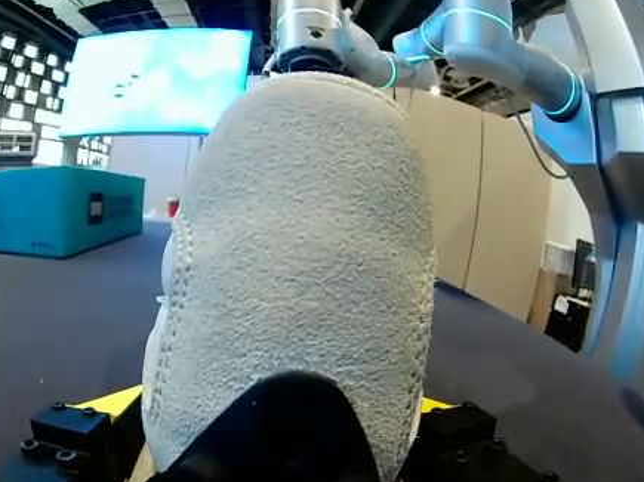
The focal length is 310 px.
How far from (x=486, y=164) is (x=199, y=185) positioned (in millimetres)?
2720

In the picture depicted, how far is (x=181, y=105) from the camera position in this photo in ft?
4.509

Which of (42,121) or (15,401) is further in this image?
(42,121)

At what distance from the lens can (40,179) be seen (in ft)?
1.023

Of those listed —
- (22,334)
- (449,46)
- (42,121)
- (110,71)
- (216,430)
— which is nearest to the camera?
(216,430)

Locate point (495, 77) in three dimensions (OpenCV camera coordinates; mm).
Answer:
(304, -278, 419)

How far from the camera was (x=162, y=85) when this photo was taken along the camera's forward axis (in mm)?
1328

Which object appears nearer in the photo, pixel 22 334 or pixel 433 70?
pixel 22 334

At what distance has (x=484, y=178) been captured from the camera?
2311 millimetres

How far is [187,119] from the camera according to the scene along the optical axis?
1.392m

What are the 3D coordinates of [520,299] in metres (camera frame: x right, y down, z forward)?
(1.866, 0.472, 2.447)

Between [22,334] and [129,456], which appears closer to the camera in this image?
[129,456]

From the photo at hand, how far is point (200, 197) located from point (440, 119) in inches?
100.92

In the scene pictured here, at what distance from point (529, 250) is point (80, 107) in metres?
3.448

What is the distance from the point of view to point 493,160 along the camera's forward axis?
2295 mm

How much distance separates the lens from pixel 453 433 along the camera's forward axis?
0.064m

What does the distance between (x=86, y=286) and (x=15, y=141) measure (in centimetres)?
325.9

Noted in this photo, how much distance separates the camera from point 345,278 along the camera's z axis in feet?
0.178

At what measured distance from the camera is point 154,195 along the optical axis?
2.280m

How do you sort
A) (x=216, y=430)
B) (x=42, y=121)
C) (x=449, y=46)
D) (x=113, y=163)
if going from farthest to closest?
1. (x=42, y=121)
2. (x=113, y=163)
3. (x=449, y=46)
4. (x=216, y=430)

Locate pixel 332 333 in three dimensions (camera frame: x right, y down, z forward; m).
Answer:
(0.002, 0.016, 0.053)

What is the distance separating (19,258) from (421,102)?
2508mm

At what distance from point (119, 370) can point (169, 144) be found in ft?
8.302
